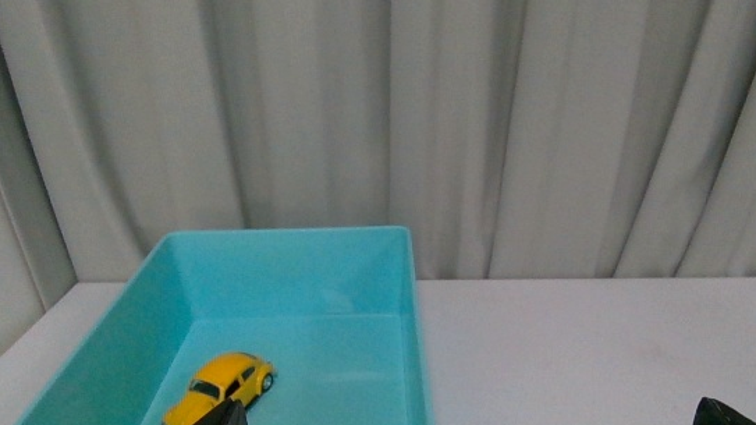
Q: Which is the closer one to the gripper tips, the blue box located at (x=421, y=378) or the toy car located at (x=217, y=386)?
A: the blue box
